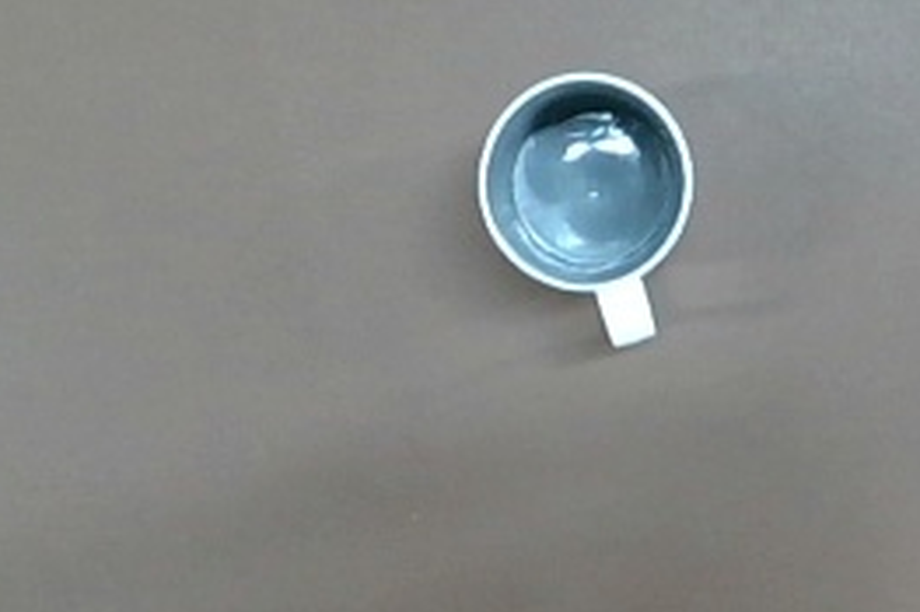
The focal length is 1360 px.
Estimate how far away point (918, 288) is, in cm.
61.1
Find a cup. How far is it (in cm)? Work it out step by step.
Position in the image: (585, 162)
Edge pixels: (556, 287), (615, 78)
Size in pixels = √((615 - 556)² + (287 - 78)²) = 217 px
Real size ≈ 8.5 cm
Distance = focal length × real size / size in pixels = 1360 × 8.5 / 217 = 53.3 cm
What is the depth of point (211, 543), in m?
0.642
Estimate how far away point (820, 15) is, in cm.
59.4
